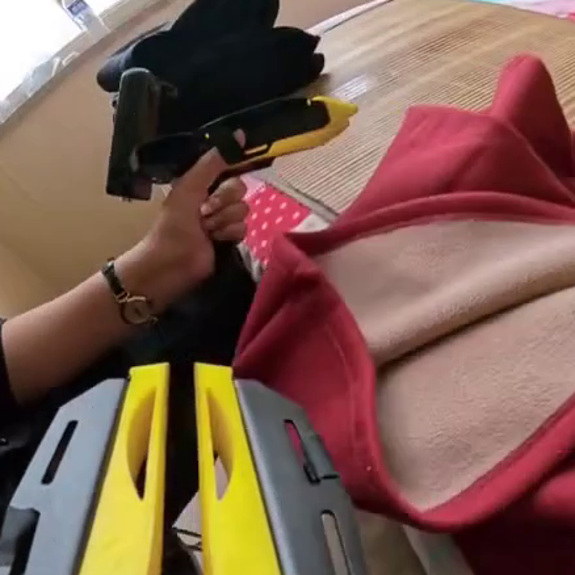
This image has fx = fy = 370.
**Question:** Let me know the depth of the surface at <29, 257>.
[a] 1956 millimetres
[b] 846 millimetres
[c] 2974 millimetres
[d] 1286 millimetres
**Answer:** [d]

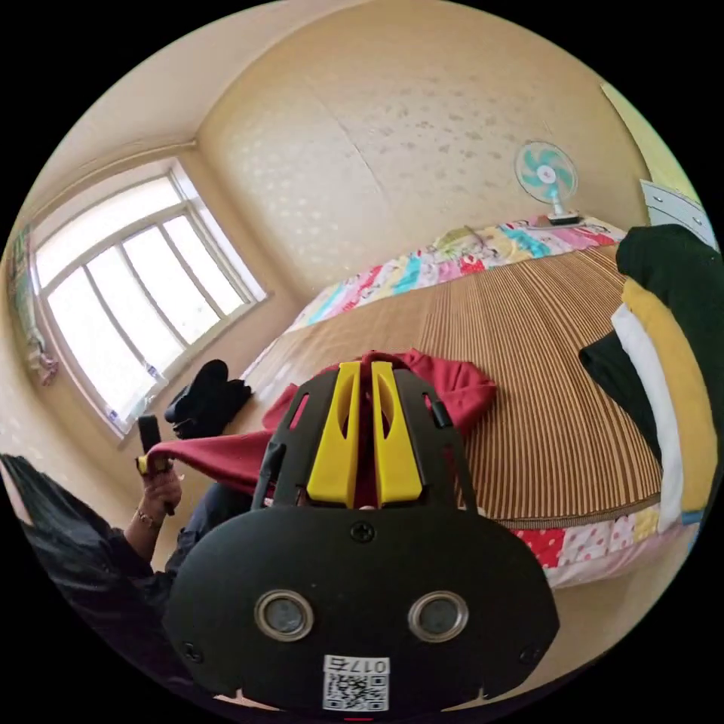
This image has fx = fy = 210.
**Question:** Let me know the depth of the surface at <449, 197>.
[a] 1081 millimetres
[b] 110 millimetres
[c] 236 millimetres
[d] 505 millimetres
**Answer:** [a]

